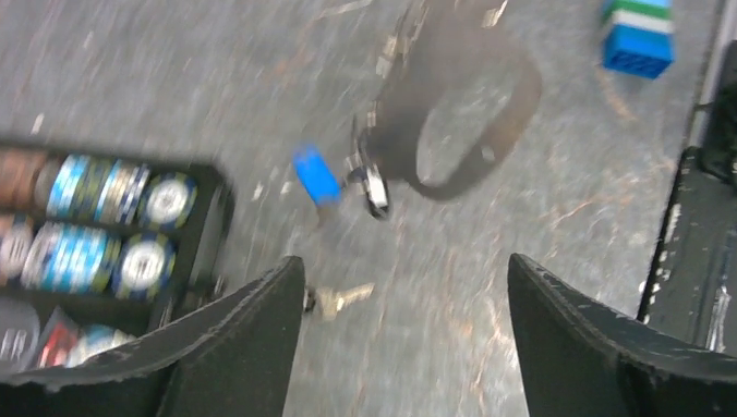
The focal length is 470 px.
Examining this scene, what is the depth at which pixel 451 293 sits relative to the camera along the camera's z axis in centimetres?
39.8

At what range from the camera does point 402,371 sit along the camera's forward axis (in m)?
0.373

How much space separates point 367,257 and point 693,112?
1.298 feet

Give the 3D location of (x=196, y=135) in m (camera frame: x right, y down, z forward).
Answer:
(-0.154, -0.066, 0.441)

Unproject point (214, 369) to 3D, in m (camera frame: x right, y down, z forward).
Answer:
(-0.026, 0.028, 0.084)

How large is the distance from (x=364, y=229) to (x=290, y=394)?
0.145 m

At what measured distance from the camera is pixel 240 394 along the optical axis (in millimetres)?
96

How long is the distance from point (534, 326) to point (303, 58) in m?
0.423

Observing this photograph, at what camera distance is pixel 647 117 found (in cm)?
48.1

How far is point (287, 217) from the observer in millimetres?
416

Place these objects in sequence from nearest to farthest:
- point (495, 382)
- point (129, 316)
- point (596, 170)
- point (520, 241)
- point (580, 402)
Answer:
1. point (580, 402)
2. point (129, 316)
3. point (495, 382)
4. point (520, 241)
5. point (596, 170)

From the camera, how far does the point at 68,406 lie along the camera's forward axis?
1.96 inches

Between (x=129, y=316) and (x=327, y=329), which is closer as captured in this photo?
(x=129, y=316)

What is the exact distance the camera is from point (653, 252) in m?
0.422

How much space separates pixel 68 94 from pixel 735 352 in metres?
0.642

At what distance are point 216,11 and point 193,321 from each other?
0.473 metres

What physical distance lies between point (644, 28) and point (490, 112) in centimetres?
20.4

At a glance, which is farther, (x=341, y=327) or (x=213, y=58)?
(x=213, y=58)

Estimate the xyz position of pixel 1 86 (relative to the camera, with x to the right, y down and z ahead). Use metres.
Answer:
(-0.328, -0.110, 0.450)

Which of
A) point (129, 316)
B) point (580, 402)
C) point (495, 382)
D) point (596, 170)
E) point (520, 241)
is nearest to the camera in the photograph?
point (580, 402)

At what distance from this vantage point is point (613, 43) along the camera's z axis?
1.585 ft

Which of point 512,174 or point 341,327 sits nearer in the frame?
point 341,327

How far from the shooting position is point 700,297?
40.6 cm
